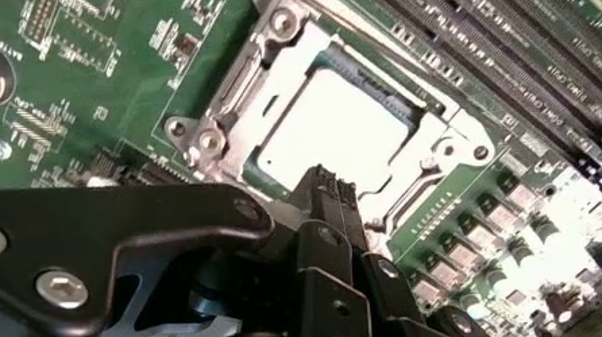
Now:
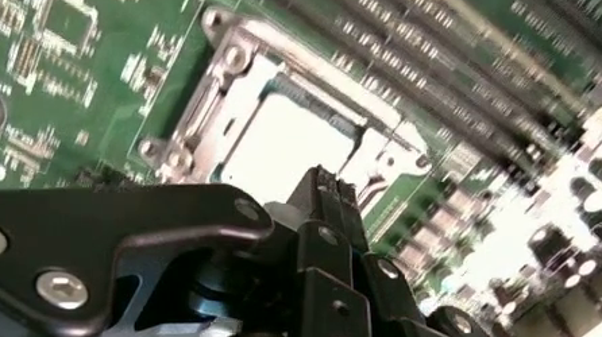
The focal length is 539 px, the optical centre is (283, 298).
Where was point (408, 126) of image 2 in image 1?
[470, 110]
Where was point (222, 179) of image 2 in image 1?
[258, 165]
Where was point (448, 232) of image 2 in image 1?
[505, 231]
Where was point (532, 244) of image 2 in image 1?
[592, 247]
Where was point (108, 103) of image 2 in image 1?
[133, 73]
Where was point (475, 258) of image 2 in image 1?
[532, 260]
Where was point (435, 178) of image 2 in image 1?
[494, 170]
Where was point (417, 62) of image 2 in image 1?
[489, 36]
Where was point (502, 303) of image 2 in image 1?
[555, 311]
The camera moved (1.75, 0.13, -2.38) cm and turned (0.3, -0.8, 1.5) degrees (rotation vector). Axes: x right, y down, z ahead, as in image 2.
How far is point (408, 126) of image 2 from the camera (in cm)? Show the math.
In image 1: (470, 110)
Lens distortion: small
With the camera's turn undone = (470, 110) rotated by (-0.3, 0.8, -1.5) degrees = (473, 107)
Shift in x = 473 - 408 = 65 px
Pixels from centre = 473 - 283 = 190 px
Depth = (focal length · move right - pixels from centre · move ahead) / shift = (539 · 1.75 - 190 · (-2.38)) / 65 = (943.25 - (-452.2)) / 65 = 1395.45 / 65 = 21.5 cm
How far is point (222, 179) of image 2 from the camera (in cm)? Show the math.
In image 1: (258, 165)
Lens distortion: small
With the camera's turn undone = (258, 165) rotated by (-0.3, 0.8, -1.5) degrees = (262, 169)
Shift in x = 262 - 222 = 40 px
Pixels from centre = 262 - 283 = -21 px
Depth = (focal length · move right - pixels from centre · move ahead) / shift = (539 · 1.75 - (-21) · (-2.38)) / 40 = (943.25 - 49.98) / 40 = 893.27 / 40 = 22.3 cm
